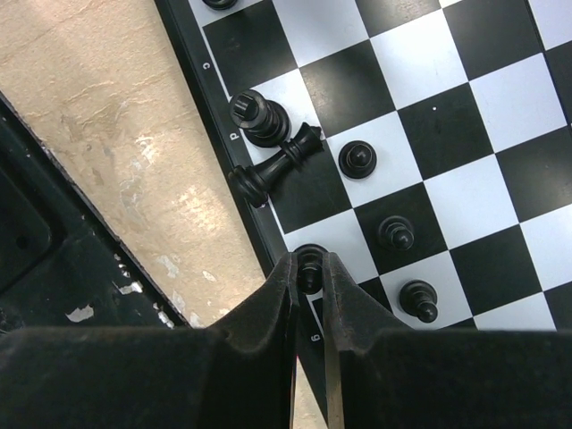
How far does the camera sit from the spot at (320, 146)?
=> 159 mm
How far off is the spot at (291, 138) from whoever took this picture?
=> 164 mm
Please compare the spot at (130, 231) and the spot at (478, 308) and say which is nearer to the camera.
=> the spot at (478, 308)
